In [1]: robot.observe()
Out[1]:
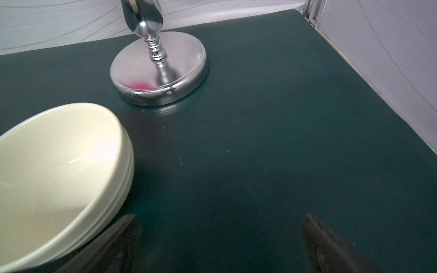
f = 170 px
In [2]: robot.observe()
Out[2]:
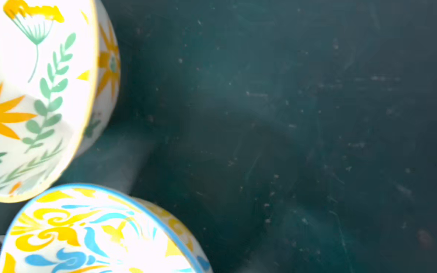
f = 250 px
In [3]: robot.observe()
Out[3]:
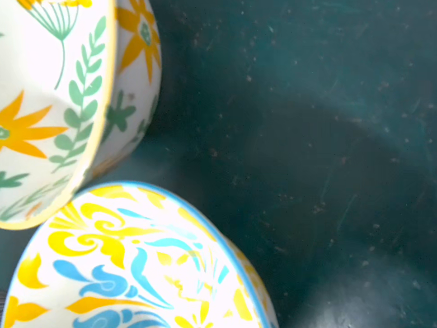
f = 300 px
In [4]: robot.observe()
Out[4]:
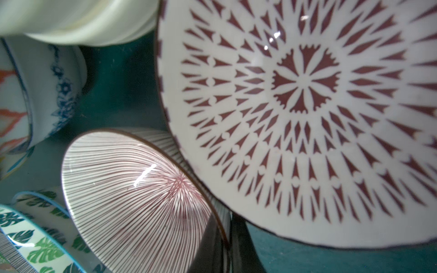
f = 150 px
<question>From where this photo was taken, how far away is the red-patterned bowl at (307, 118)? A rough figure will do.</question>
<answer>about 9cm</answer>
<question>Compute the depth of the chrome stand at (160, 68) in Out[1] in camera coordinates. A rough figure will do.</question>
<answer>about 25cm</answer>
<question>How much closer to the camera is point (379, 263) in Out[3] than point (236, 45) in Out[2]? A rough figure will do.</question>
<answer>3cm</answer>
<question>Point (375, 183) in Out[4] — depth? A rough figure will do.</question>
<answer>about 6cm</answer>
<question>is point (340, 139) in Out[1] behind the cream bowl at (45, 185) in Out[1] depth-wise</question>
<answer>yes</answer>
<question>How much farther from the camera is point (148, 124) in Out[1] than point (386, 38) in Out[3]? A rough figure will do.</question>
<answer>11cm</answer>
